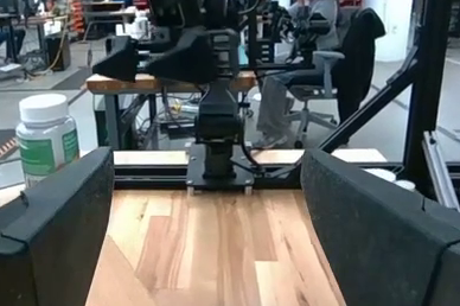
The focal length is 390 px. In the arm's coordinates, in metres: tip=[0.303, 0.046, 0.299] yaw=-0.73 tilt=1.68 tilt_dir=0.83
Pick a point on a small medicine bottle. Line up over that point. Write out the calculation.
Small medicine bottle: at (48, 128)
Spot straight below the gripper: below the image
Error right in the image ≈ -0.144 m
Error up in the image ≈ 0.260 m
Image right, in the arm's axes = (cos(yaw), sin(yaw)) = (cos(-0.73), sin(-0.73)) = (0.745, -0.667)
Image up, in the arm's axes = (-sin(yaw), cos(yaw)) = (0.667, 0.745)
Move = error right · image right + error up · image up = -0.144 · (0.745, -0.667) + 0.260 · (0.667, 0.745) = (0.066, 0.290) m
New position = tip + move = (0.303, 0.046) + (0.066, 0.290) = (0.369, 0.336) m
Distance to move = √(0.066² + 0.290²) = 0.297 m
Lined up to begin with (within 0.02 m)? 0.297 ≥ 0.02, so no
